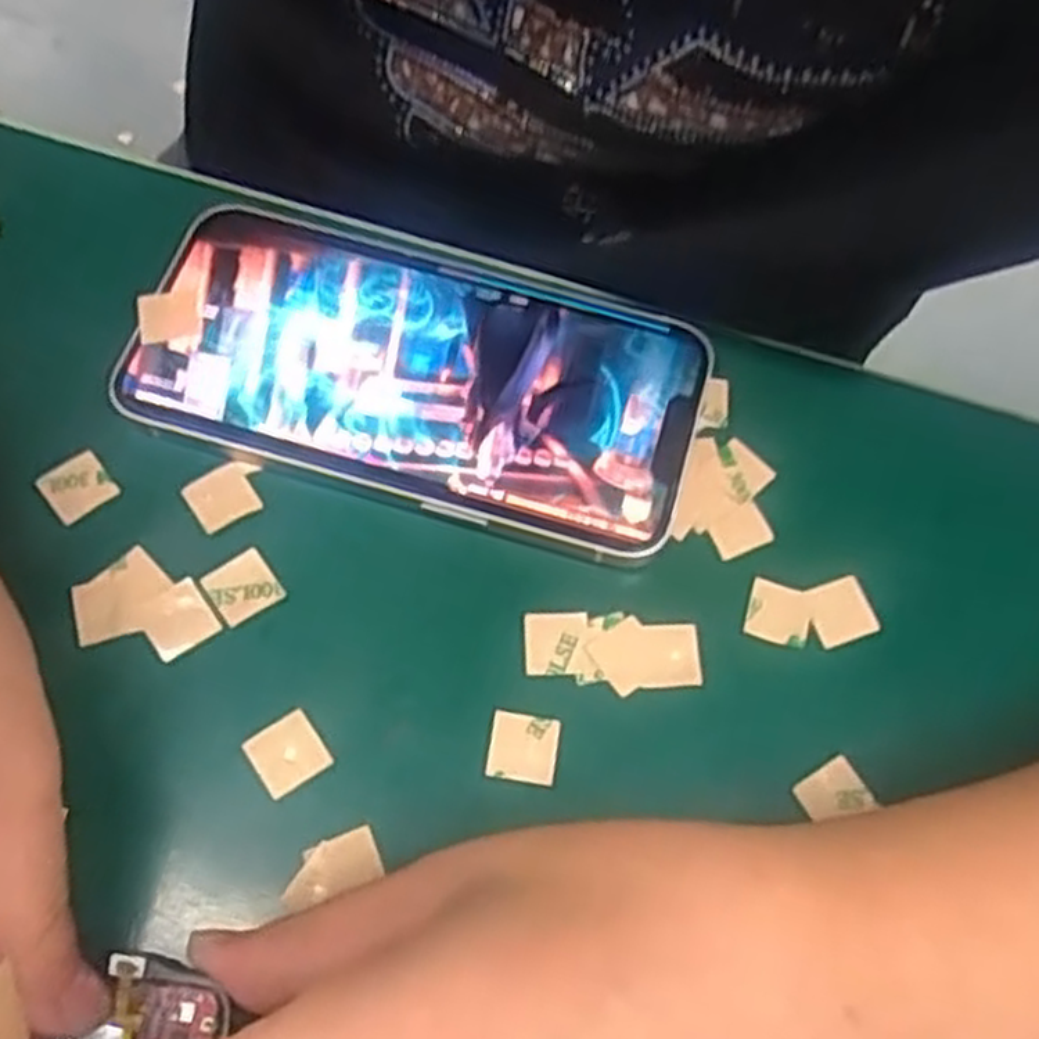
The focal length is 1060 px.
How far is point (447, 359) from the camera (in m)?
0.274
